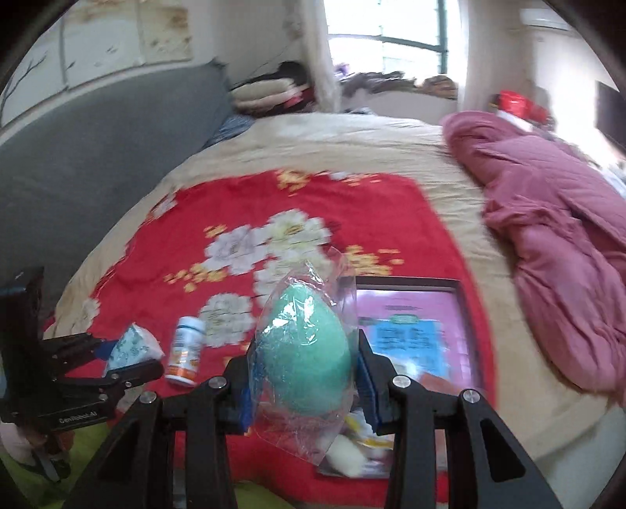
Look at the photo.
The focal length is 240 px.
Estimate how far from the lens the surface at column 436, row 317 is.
35.8 cm
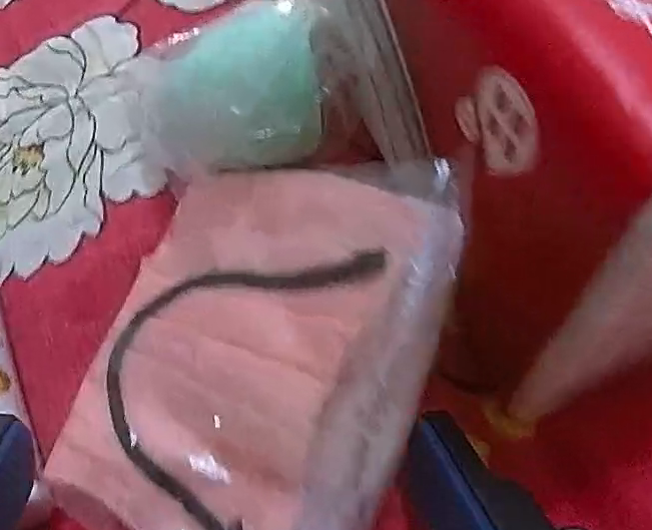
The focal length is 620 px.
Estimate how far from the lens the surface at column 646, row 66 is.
7.3 cm
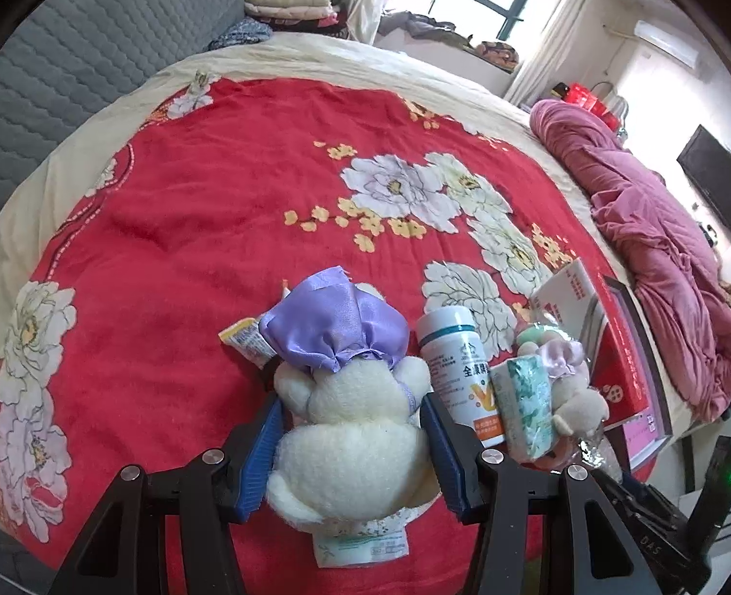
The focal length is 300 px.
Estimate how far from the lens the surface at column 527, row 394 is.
17.8 cm
